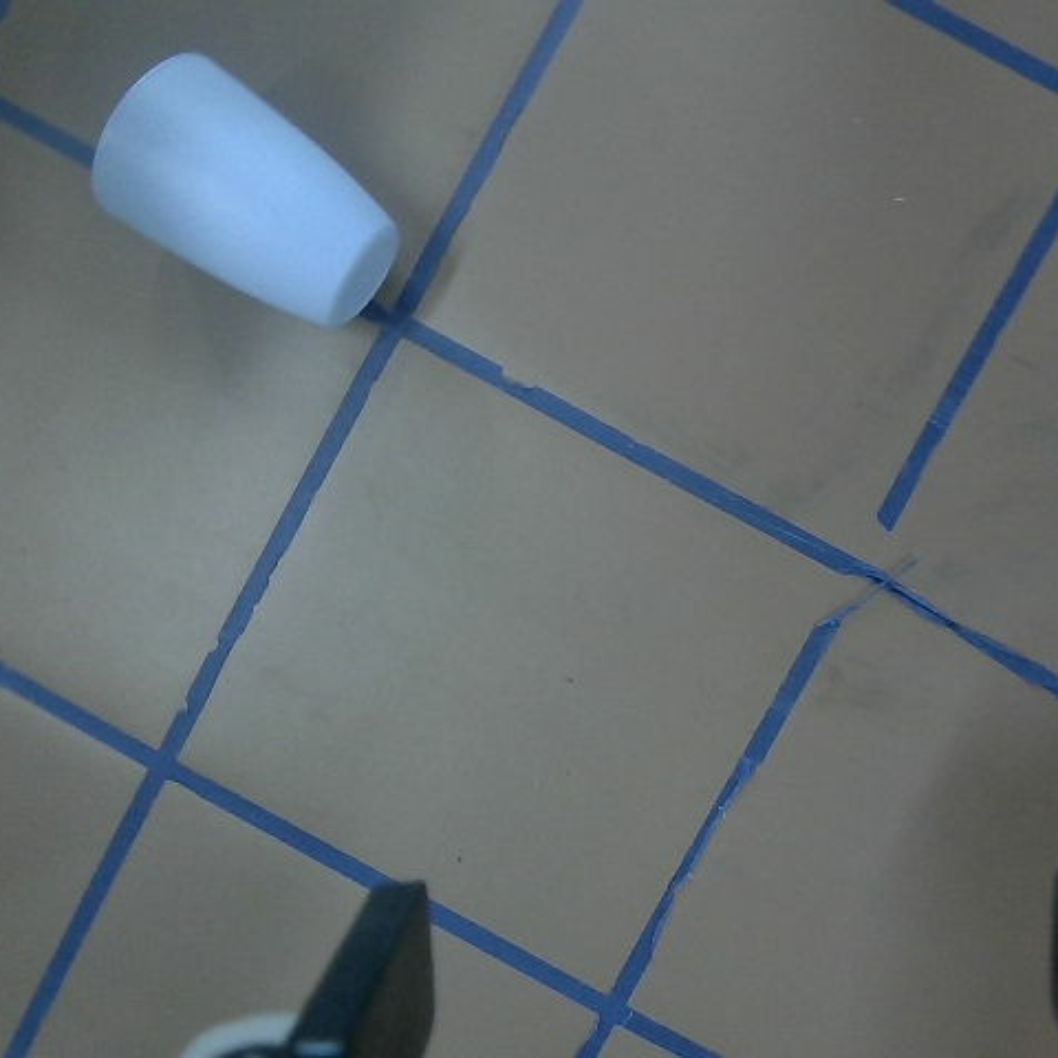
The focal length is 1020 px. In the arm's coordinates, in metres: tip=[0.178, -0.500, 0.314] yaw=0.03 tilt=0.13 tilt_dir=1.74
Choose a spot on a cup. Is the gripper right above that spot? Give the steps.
Cup: pixel (201, 166)
Spot straight below the gripper: (705, 673)
Gap right in the image ≈ -0.197 m
Gap up in the image ≈ 0.215 m
Image right, in the arm's axes = (cos(yaw), sin(yaw)) = (cos(0.03), sin(0.03)) = (1.000, 0.030)
Image up, in the arm's axes = (-sin(yaw), cos(yaw)) = (-0.030, 1.000)
Move = gap right · image right + gap up · image up = -0.197 · (1.000, 0.030) + 0.215 · (-0.030, 1.000) = (-0.203, 0.209) m
New position = tip + move = (0.178, -0.500) + (-0.203, 0.209) = (-0.025, -0.291) m
Distance to move = √((-0.203)² + 0.209²) = 0.291 m
Lined up (within 0.02 m)? 0.291 ≥ 0.02, so no
